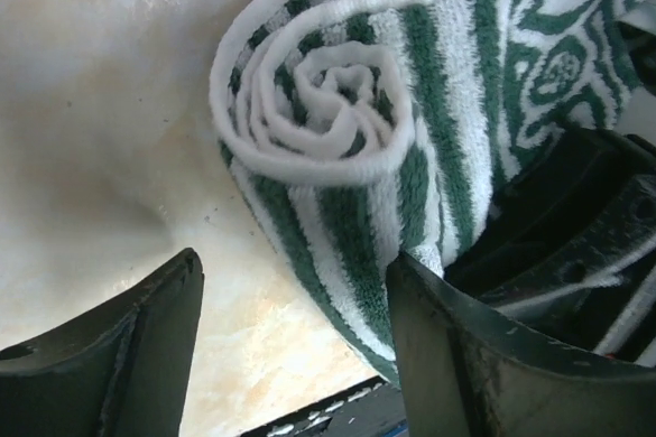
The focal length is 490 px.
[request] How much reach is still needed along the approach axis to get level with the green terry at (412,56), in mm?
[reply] Looks like 42 millimetres.
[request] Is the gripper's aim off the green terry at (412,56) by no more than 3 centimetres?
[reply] no
